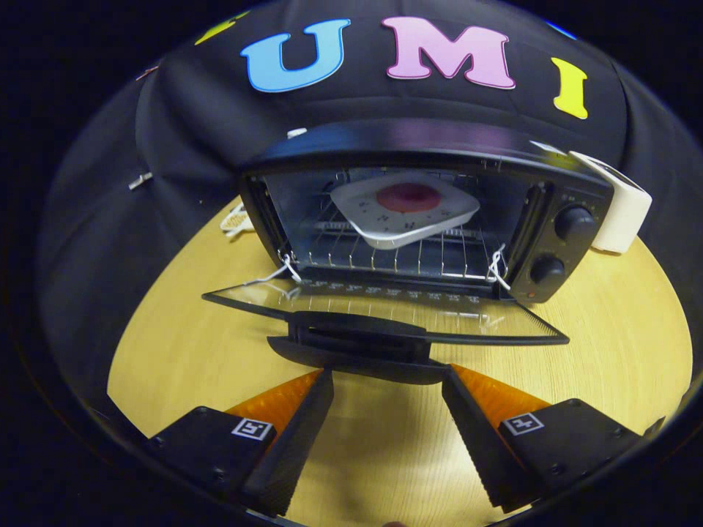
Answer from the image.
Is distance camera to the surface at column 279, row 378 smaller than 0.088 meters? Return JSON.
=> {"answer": false}
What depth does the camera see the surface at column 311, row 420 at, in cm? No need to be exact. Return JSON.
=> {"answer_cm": 9}
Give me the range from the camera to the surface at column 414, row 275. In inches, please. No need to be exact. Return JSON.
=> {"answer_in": 9}
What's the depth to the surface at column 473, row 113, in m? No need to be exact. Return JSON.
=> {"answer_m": 0.49}
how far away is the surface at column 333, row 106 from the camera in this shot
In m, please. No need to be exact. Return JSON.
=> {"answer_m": 0.55}
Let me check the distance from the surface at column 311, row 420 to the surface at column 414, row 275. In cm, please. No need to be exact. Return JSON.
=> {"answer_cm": 18}
